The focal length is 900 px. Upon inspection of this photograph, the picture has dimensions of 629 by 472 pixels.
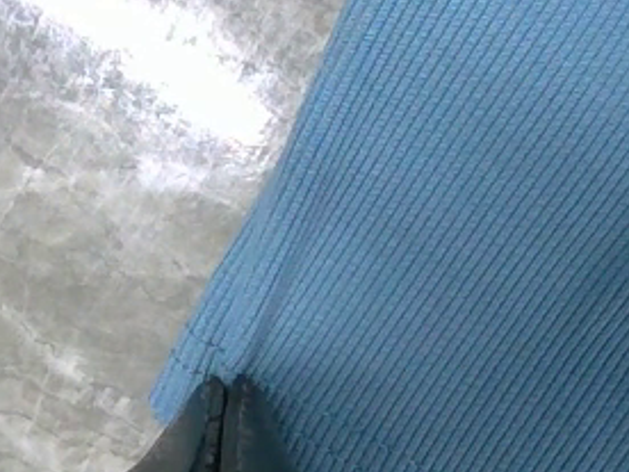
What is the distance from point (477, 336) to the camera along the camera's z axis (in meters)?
0.140

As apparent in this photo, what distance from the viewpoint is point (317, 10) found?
5.27 inches

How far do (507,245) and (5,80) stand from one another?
8.3 centimetres

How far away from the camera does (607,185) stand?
132mm

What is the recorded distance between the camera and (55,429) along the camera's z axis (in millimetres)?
160

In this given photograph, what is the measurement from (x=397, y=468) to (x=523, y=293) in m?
0.035

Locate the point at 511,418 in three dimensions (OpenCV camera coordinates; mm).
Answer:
(31, 29, 141)

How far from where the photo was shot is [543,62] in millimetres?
129

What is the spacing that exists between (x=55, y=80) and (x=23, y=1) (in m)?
0.013

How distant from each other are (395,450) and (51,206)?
7.0cm

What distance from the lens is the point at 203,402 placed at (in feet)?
0.431

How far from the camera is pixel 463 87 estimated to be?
131 millimetres

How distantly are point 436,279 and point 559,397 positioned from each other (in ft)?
0.086

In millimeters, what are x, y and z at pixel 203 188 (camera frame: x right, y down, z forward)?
(-18, -8, 144)

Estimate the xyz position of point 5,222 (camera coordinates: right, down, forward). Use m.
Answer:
(-0.053, -0.002, 0.150)

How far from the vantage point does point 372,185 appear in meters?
0.137

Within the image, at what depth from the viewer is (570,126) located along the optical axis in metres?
0.131
